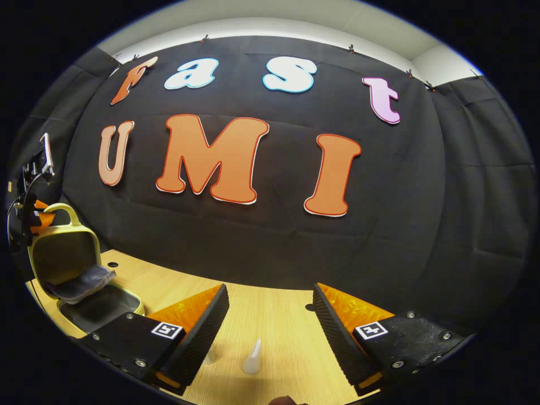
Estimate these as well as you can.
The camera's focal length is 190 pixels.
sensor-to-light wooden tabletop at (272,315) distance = 46.2 cm
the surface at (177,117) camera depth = 49.7 cm
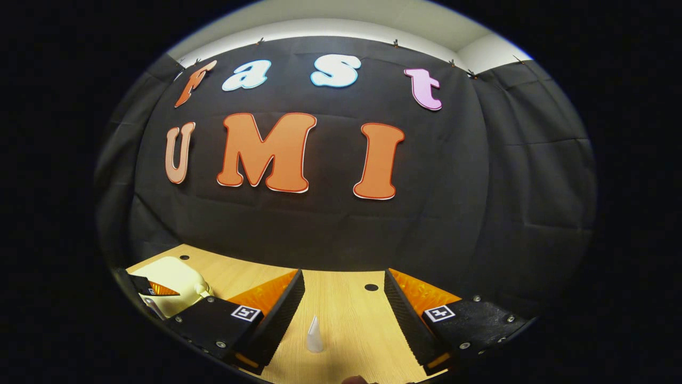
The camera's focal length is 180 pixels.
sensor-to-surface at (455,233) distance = 64.0 cm
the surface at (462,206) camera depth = 62.6 cm
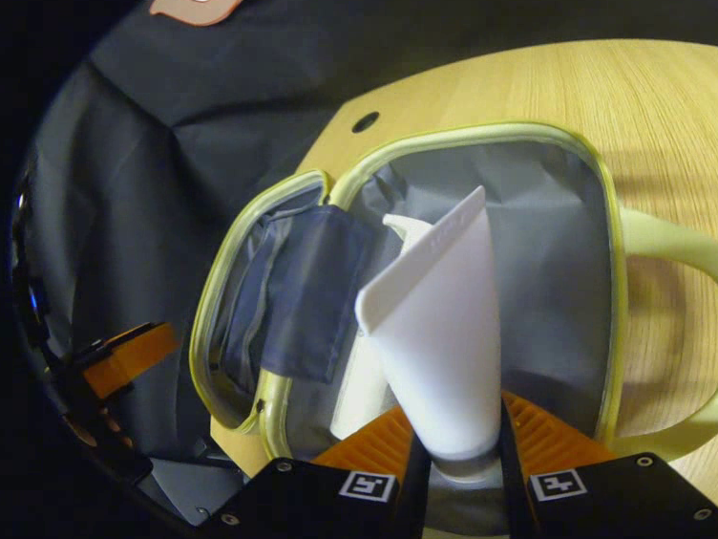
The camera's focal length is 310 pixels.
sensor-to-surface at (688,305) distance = 9.4 cm
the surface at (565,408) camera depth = 13.1 cm
